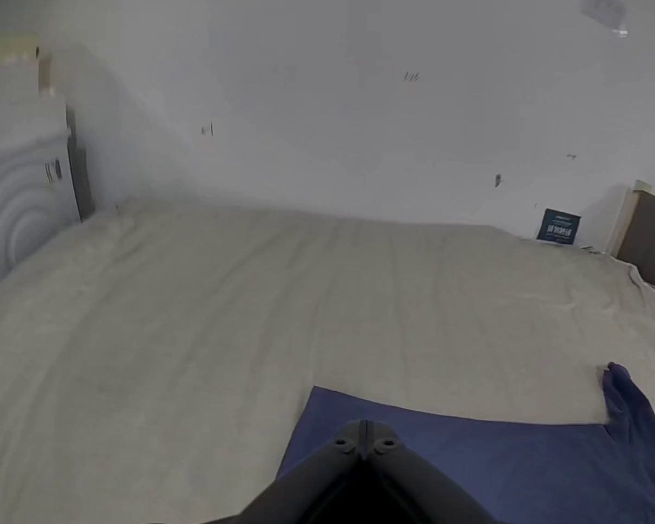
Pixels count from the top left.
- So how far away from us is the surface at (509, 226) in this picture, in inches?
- about 38.0 inches
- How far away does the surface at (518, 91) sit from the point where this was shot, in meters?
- about 0.756 meters
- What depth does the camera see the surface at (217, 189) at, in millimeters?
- about 1036 millimeters
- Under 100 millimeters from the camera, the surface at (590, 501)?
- no
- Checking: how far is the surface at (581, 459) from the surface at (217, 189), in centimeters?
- about 118.3 centimeters
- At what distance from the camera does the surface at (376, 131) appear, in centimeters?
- about 89.3 centimeters
